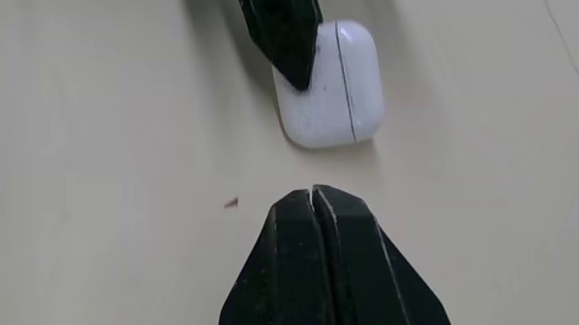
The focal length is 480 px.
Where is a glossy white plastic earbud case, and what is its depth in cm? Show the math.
Position in the image: (339, 111)
Edge pixels: (319, 26), (337, 145)
Apparent size = √((337 - 319)² + (145 - 26)²) = 120 px
Physical size ≈ 5.4 cm
Distance = focal length × physical size / apparent size = 480 × 5.4 / 120 = 21.6 cm
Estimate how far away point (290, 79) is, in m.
0.209
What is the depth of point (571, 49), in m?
0.311
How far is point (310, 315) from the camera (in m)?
0.062
